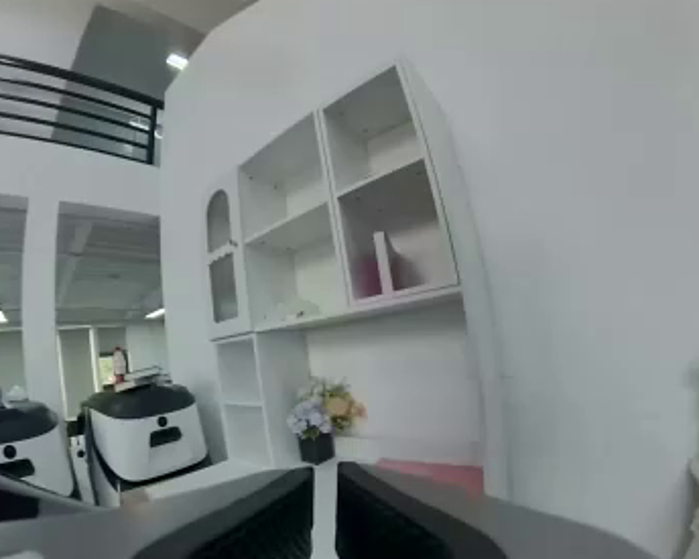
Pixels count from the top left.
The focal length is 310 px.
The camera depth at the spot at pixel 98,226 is 7 feet.
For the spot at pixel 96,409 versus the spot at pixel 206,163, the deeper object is the spot at pixel 206,163.
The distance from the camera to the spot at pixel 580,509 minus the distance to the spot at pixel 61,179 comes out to -3 feet.
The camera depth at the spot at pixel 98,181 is 6 feet.
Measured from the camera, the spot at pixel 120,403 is 4 feet away.
